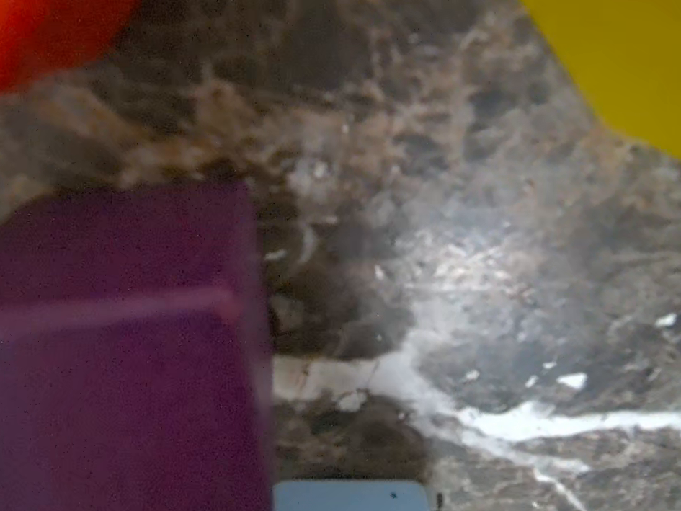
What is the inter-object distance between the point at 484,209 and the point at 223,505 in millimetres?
52

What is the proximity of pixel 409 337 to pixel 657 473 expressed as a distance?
74mm

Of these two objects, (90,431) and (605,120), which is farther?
(605,120)

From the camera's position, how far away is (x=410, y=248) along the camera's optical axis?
2.94 inches

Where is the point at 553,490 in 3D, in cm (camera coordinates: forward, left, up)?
(10.5, -4.7, -4.9)

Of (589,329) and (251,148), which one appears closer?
(251,148)

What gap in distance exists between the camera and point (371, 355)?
8.3 cm

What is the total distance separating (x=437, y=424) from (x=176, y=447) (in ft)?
0.191

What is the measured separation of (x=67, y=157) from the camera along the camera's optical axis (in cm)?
6.2

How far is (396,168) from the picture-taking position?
6.9 cm

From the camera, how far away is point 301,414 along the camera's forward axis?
0.282 ft

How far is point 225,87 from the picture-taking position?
0.061 metres

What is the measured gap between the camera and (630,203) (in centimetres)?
7.6

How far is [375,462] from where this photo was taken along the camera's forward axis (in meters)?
0.094

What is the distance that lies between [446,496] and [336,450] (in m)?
0.029

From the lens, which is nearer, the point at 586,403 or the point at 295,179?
the point at 295,179

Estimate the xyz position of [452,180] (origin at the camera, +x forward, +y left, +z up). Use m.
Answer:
(0.071, -0.016, 0.010)

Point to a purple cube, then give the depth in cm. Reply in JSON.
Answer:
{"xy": [92, 361], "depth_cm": 4.1}
